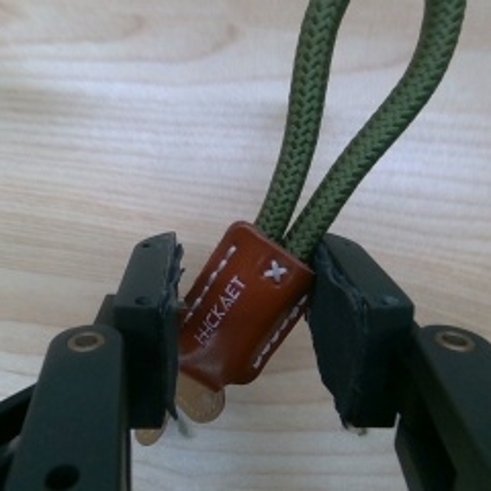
the tan leather charm at (246,299) width:
22 mm
